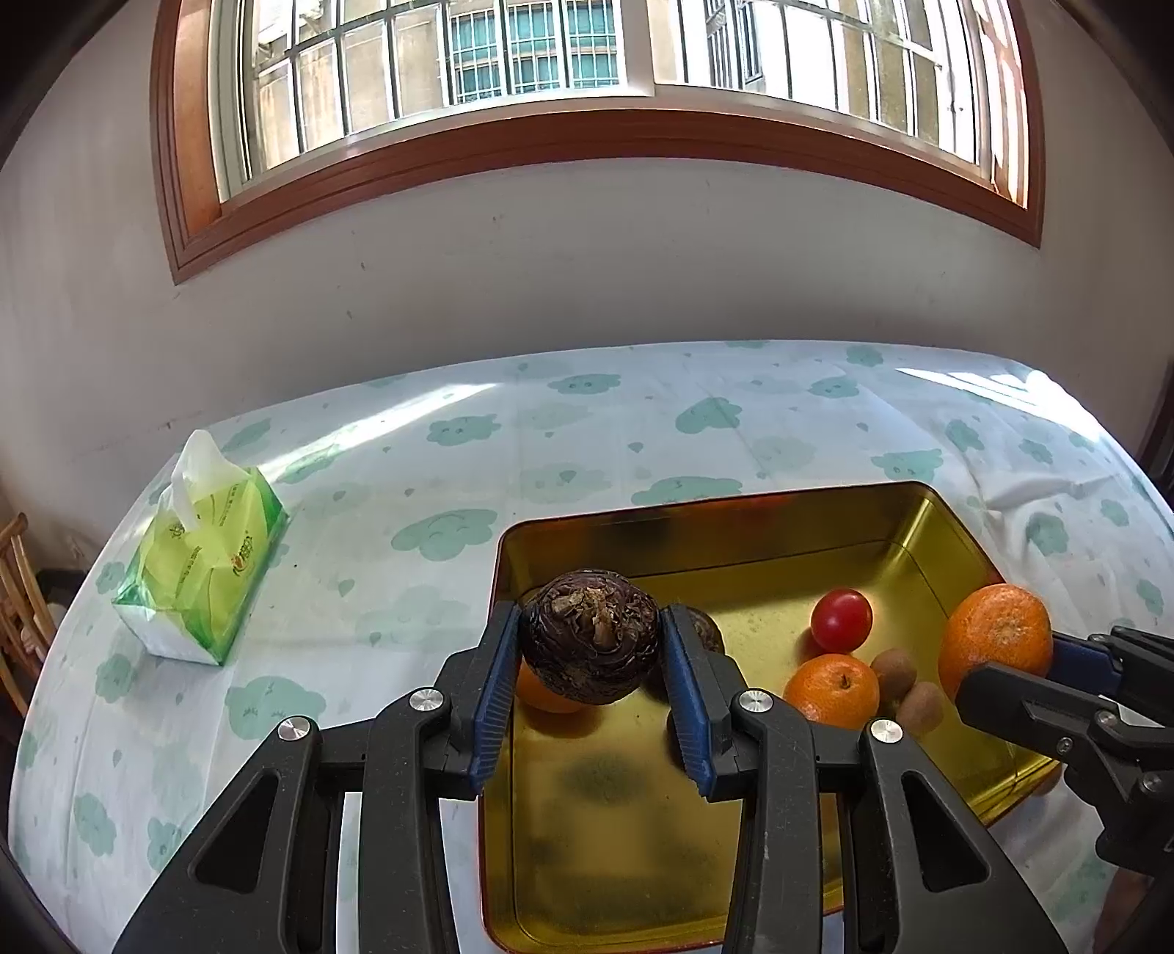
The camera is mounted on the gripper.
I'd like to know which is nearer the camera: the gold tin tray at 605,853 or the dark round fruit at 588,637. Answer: The dark round fruit
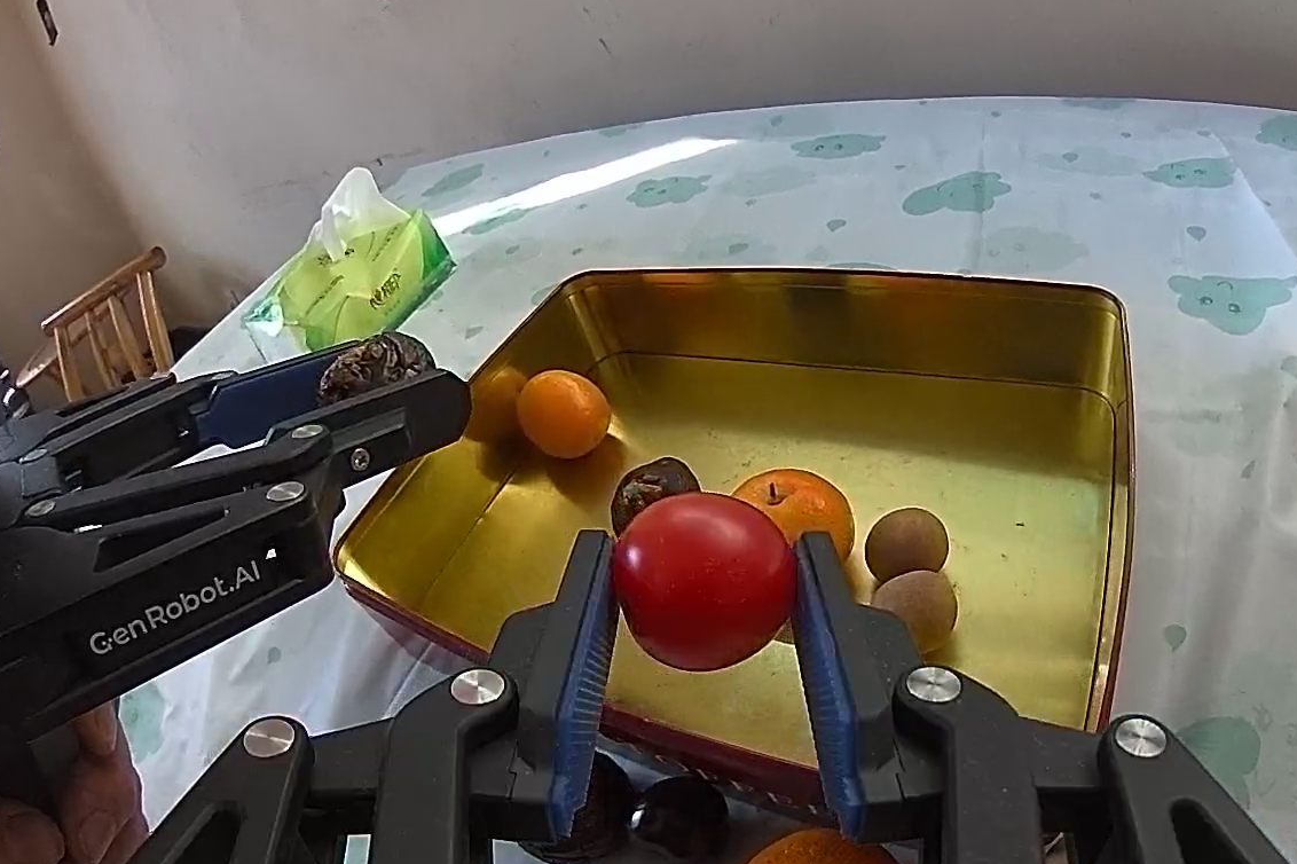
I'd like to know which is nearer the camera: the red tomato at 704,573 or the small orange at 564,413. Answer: The red tomato
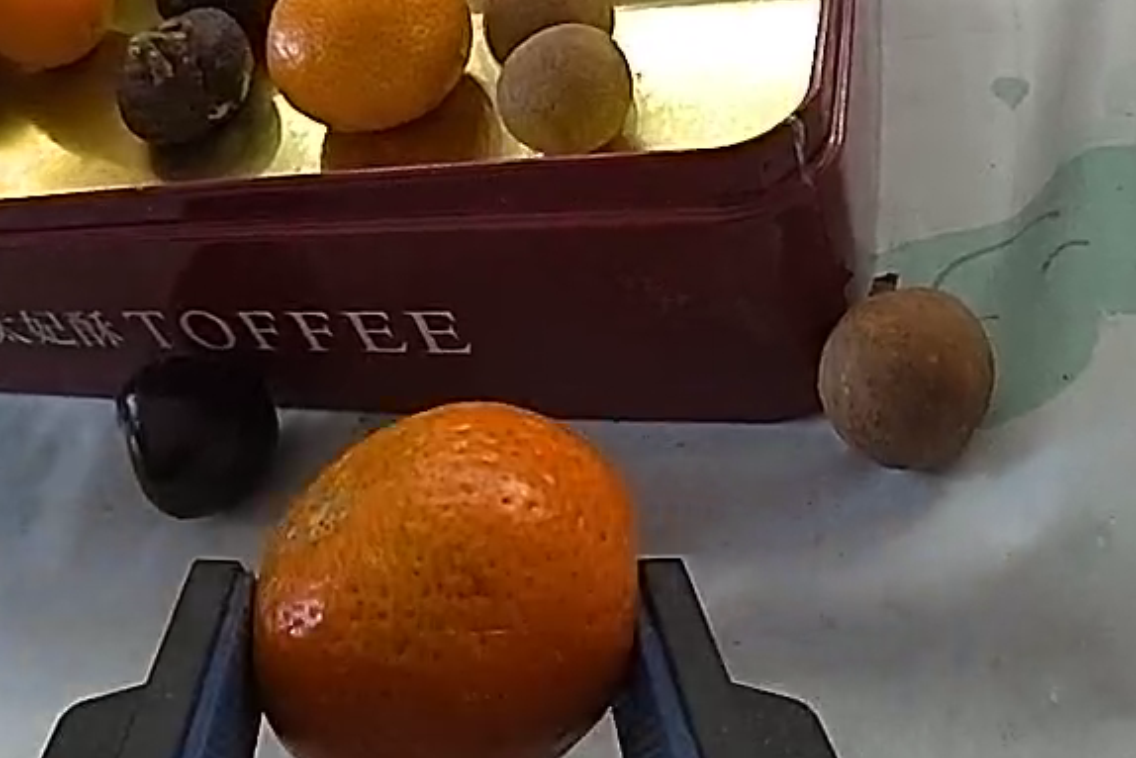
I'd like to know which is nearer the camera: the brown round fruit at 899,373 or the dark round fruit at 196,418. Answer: The brown round fruit
